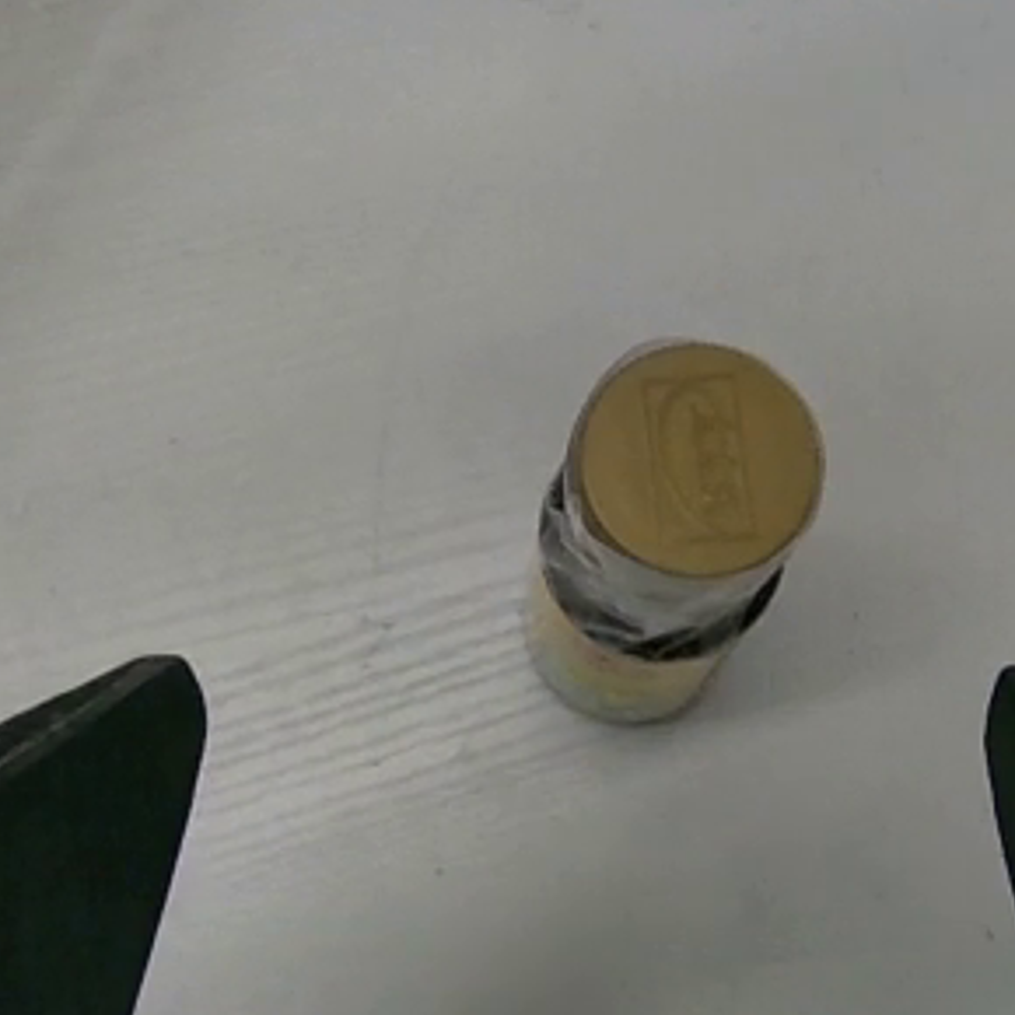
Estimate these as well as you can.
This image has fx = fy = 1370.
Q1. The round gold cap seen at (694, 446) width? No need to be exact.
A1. 1 in

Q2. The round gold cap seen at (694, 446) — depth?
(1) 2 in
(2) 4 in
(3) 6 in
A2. 3

